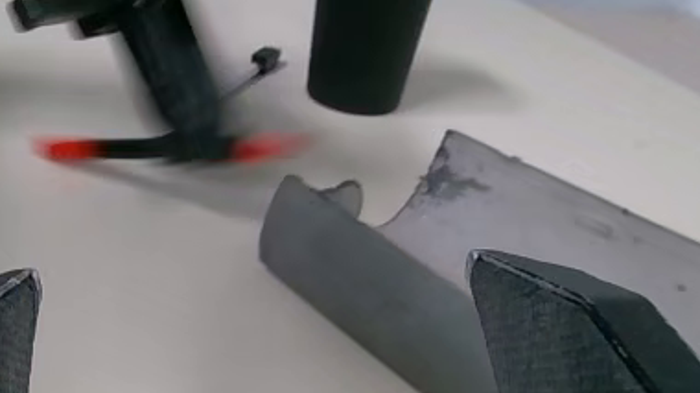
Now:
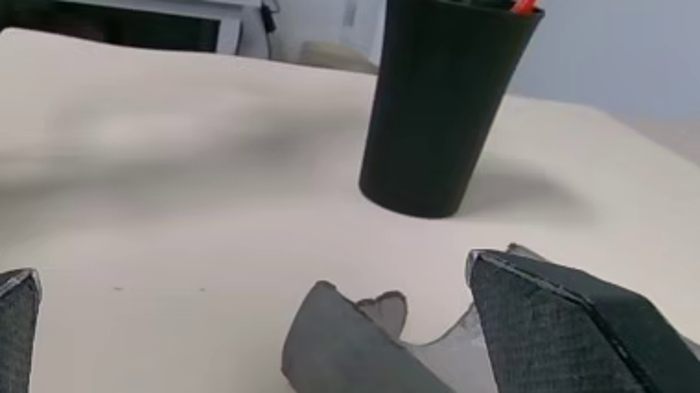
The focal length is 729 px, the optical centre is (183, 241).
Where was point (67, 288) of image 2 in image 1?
[55, 207]
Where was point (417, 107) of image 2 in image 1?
[356, 13]
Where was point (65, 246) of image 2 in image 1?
[45, 169]
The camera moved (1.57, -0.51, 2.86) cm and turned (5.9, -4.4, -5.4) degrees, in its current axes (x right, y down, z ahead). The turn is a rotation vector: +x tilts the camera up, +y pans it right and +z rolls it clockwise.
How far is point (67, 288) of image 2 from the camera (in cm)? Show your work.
Same point in image 1: (55, 207)
Lens distortion: small
With the camera's turn undone = (55, 207) rotated by (-5.9, 4.4, 5.4) degrees = (112, 273)
Disparity in x = 112 − 67 = 45 px
Pixels from centre = 112 − 183 = -71 px
Depth = (focal length × move right − pixels from centre × move ahead) / disparity = (729 × 1.57 − (-71) × 2.86) / 45 = (1144.53 − (-203.06)) / 45 = 1347.59 / 45 = 29.9 cm
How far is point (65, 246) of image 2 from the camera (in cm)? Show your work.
Same point in image 1: (45, 169)
Lens distortion: small
With the camera's turn undone = (45, 169) rotated by (-5.9, 4.4, 5.4) degrees = (107, 235)
Disparity in x = 107 − 65 = 42 px
Pixels from centre = 107 − 183 = -76 px
Depth = (focal length × move right − pixels from centre × move ahead) / disparity = (729 × 1.57 − (-76) × 2.86) / 42 = (1144.53 − (-217.36)) / 42 = 1361.89 / 42 = 32.4 cm
